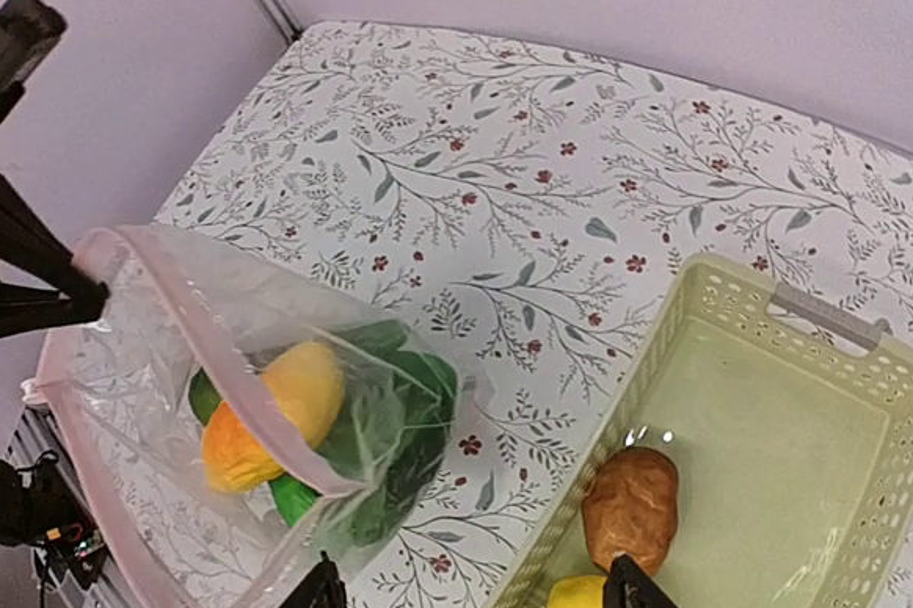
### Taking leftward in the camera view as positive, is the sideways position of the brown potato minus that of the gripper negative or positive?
negative

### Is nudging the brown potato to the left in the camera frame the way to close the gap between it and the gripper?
yes

